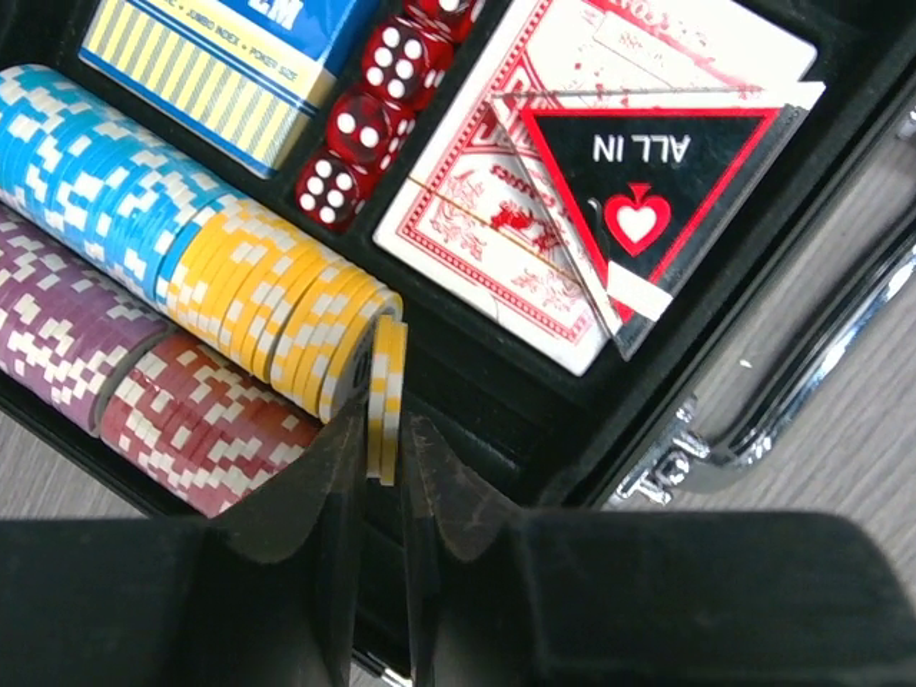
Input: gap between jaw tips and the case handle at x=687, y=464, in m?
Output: approx 0.077 m
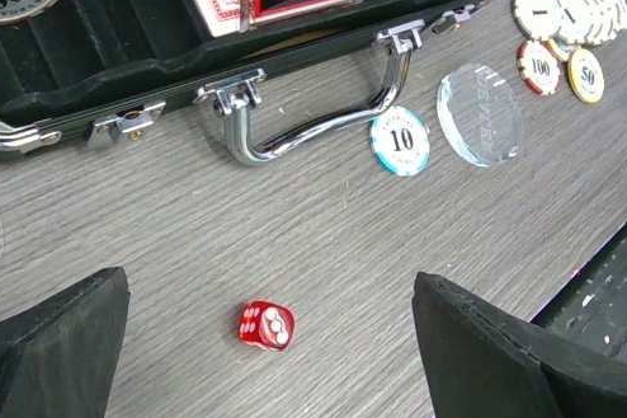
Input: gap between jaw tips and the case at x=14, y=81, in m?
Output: approx 0.131 m
